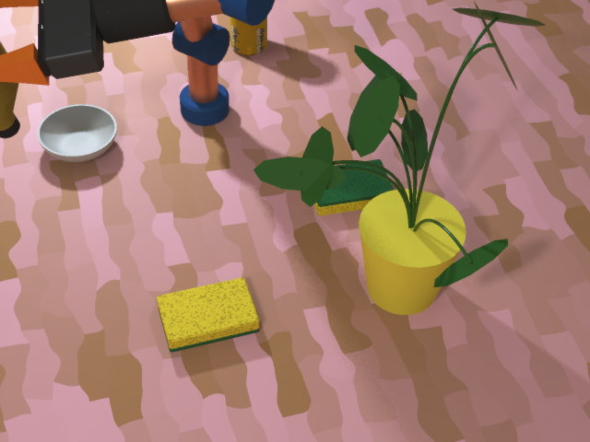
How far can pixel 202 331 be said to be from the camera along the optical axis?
1155mm

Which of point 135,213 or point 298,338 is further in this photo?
point 135,213

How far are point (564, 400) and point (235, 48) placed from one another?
2.564 feet

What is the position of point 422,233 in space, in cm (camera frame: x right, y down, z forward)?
(15.5, 1.5, 114.9)

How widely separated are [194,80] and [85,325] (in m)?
0.417

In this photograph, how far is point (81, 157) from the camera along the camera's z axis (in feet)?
4.429

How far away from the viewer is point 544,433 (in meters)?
1.099

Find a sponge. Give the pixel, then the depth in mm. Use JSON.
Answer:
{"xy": [207, 314], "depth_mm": 1173}

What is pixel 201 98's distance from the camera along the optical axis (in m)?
1.423

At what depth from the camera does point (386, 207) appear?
1177mm

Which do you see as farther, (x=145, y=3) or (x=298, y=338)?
(x=298, y=338)

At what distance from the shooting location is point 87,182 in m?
1.357

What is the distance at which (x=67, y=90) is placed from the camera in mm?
1496

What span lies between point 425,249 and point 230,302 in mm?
252

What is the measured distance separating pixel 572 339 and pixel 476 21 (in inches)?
26.72

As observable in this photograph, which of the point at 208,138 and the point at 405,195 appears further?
the point at 208,138

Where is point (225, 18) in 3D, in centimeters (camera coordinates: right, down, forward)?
(-12.0, -34.9, 163.9)

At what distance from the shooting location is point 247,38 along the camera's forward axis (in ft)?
5.046
